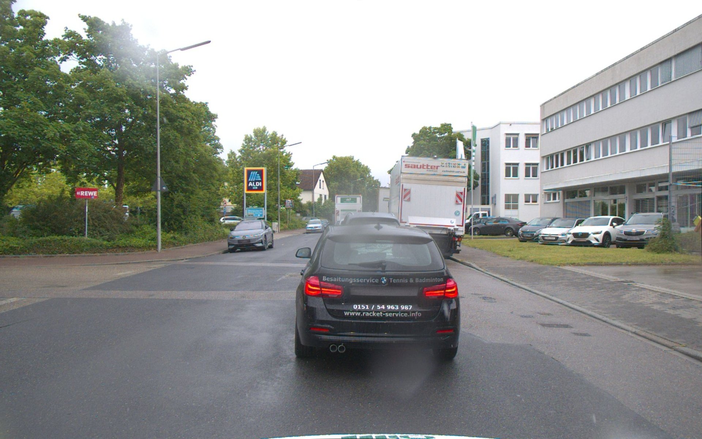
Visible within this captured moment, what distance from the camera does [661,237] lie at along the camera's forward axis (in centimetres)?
2161

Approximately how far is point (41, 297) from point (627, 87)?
42.2m

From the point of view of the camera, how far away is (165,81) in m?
29.0

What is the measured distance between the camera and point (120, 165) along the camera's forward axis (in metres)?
29.3

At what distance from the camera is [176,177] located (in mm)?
33784

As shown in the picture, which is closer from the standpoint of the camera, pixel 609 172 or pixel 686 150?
pixel 686 150

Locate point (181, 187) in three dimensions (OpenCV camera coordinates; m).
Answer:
(-9.92, -1.51, 33.34)

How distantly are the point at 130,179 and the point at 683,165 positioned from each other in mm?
30646

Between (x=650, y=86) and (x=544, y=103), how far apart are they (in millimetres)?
18458

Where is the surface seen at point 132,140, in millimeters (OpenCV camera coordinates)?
(-10076, -3224, 26478)

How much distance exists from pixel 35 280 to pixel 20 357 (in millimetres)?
8797

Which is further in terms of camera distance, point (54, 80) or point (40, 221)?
point (40, 221)

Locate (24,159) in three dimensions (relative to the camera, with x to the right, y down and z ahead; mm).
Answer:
(-12549, -2029, 22308)

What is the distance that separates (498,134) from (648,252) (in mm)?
55958

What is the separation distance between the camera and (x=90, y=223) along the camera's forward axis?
24399mm

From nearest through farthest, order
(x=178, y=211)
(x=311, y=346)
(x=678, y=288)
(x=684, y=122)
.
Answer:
1. (x=311, y=346)
2. (x=678, y=288)
3. (x=178, y=211)
4. (x=684, y=122)

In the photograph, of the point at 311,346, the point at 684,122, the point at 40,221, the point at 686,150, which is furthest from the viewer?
the point at 684,122

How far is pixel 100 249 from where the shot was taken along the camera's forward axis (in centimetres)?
2357

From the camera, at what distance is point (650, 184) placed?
135 ft

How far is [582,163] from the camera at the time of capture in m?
50.5

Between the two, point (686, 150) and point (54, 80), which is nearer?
point (54, 80)

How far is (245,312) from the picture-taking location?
9523 millimetres

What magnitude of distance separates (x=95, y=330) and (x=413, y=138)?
7242 cm
